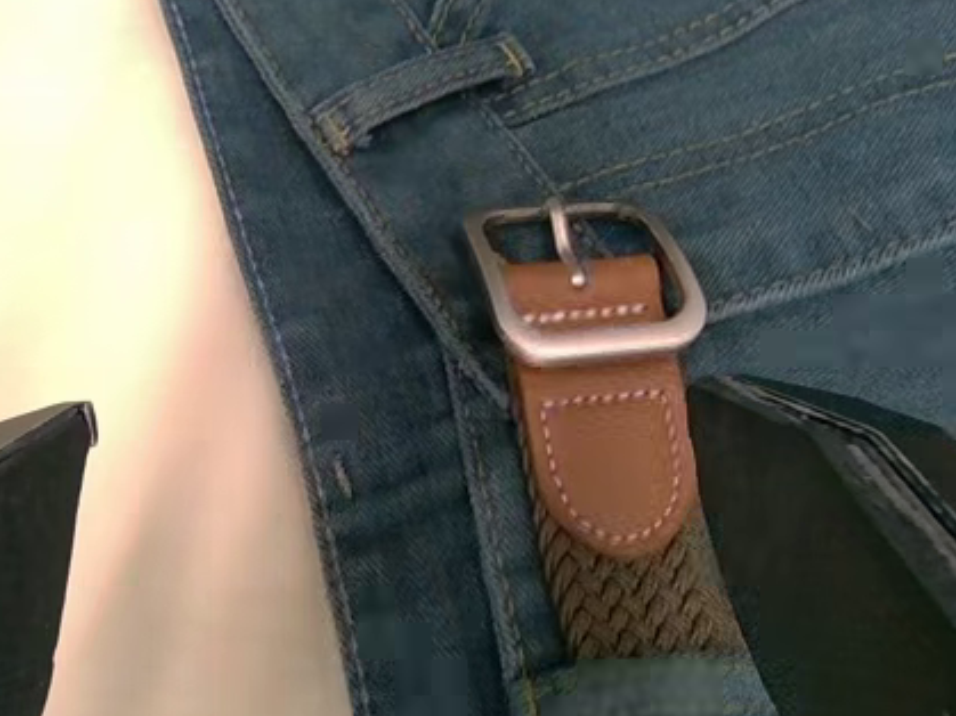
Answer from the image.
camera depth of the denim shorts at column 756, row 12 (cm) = 20
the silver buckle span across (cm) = 4
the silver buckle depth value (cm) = 15
